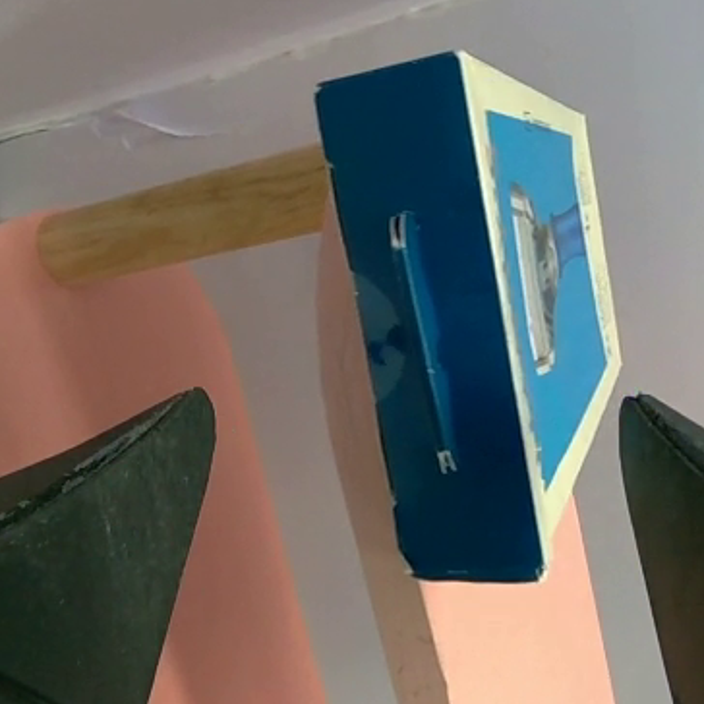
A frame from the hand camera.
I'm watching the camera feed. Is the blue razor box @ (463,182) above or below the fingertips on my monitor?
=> In the camera image, the blue razor box @ (463,182) is above the fingertips.
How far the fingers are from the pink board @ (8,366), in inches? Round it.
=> Measured from the fingertips, the pink board @ (8,366) is 8in away.
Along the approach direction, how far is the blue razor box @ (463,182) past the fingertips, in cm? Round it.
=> The remaining forward travel before the fingers are even with the blue razor box @ (463,182) is 4cm.
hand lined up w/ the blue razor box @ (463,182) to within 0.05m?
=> yes
